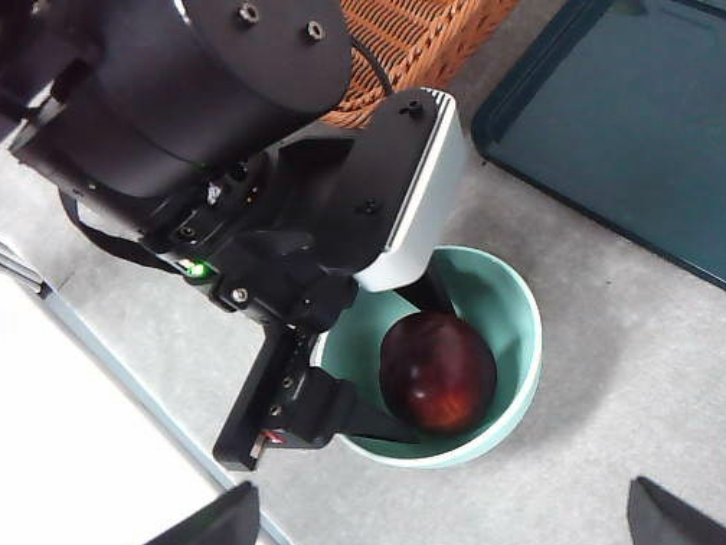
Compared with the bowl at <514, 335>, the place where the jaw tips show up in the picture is lower.
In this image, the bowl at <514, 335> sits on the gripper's right.
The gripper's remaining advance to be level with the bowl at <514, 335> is 8.7 inches.
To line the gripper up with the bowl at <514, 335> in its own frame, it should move 1.5 inches to the right and 1.9 inches down.
